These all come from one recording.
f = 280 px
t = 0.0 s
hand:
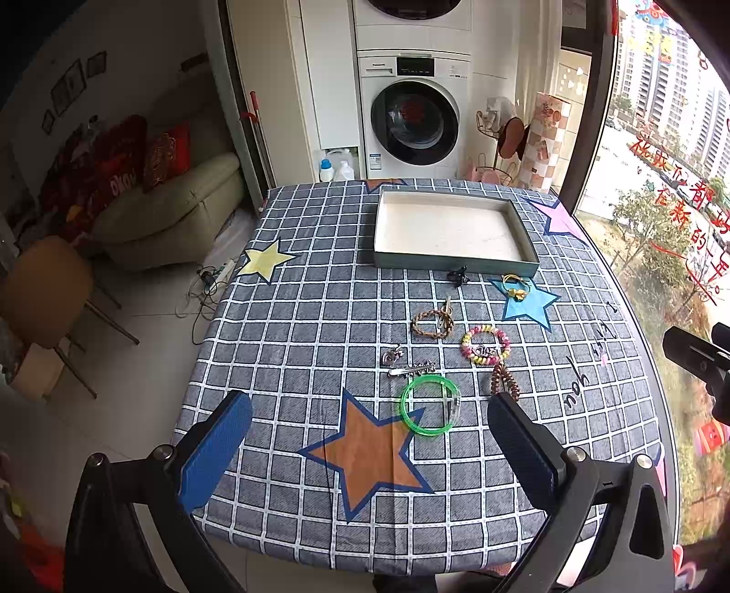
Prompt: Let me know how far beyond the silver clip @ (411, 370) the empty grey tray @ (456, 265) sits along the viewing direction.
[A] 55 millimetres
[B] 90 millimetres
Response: B

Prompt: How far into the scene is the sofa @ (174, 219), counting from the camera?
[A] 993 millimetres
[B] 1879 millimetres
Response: A

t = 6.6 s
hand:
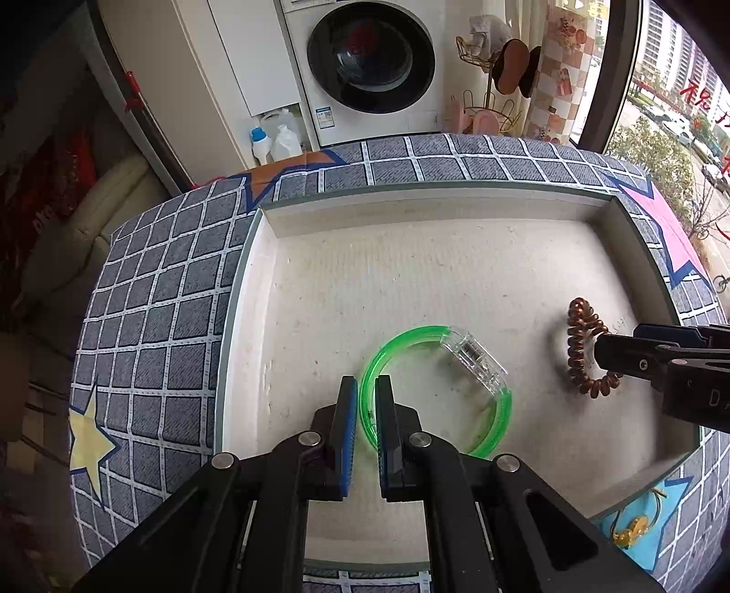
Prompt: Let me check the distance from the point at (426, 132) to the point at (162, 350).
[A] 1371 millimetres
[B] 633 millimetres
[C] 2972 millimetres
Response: A

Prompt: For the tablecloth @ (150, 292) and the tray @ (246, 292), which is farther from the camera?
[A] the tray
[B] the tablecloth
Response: B

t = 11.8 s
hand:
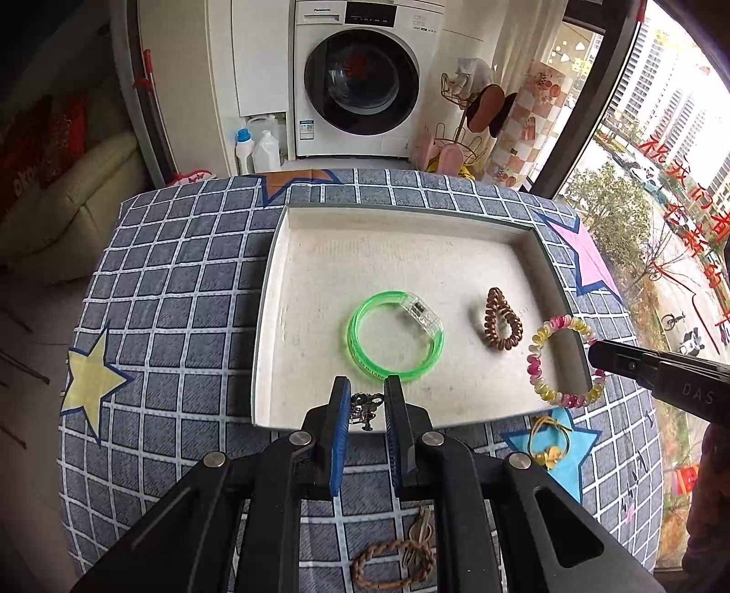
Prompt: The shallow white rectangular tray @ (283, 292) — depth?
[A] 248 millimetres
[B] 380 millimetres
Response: A

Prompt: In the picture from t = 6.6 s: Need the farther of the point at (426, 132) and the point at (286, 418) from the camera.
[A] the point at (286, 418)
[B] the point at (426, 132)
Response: B

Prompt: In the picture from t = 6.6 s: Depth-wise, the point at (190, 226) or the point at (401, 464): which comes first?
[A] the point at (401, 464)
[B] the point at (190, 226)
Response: A

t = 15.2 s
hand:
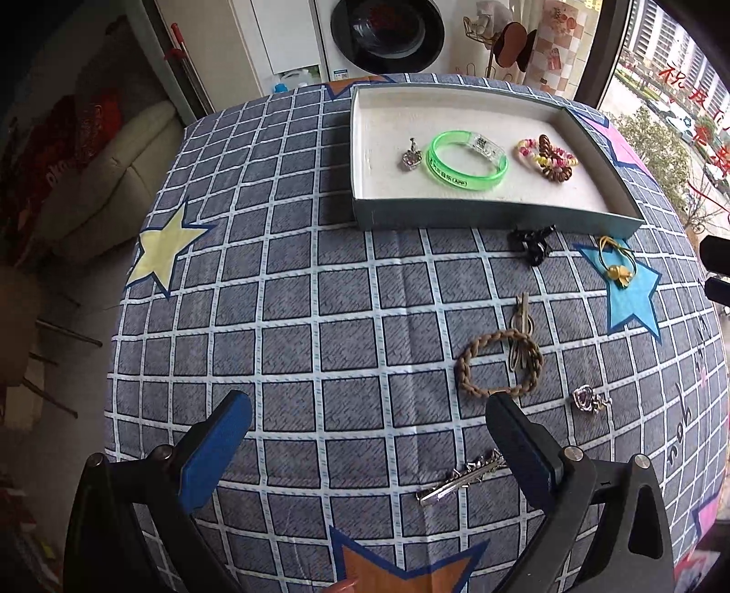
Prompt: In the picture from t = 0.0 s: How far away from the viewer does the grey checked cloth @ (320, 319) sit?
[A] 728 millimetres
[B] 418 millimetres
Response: B

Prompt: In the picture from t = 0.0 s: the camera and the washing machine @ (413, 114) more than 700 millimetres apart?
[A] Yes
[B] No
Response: A

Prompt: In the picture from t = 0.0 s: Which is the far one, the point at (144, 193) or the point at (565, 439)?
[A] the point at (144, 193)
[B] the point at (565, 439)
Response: A

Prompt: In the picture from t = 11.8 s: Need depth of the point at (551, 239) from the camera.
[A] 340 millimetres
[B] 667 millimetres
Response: A

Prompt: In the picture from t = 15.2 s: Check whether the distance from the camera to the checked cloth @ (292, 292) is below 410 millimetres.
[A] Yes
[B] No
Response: A

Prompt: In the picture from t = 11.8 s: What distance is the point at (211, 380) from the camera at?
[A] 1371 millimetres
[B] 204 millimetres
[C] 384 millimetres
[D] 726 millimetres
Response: B

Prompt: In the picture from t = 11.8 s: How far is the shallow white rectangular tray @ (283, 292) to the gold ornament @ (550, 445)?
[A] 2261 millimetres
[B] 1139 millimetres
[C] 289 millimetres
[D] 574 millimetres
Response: C

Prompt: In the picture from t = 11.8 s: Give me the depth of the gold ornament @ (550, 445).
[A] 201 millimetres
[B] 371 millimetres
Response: A

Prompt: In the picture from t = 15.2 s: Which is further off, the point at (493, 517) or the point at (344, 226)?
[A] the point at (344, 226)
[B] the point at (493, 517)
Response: A

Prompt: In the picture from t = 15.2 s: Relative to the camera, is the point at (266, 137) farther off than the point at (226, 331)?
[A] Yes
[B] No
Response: A

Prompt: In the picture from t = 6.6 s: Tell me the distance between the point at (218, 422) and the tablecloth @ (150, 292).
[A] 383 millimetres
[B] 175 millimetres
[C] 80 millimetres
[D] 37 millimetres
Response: B

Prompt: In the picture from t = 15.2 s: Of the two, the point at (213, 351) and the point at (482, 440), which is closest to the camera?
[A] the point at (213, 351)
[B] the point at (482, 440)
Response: B

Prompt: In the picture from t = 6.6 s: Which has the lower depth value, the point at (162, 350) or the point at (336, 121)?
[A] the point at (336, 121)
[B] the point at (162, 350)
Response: B

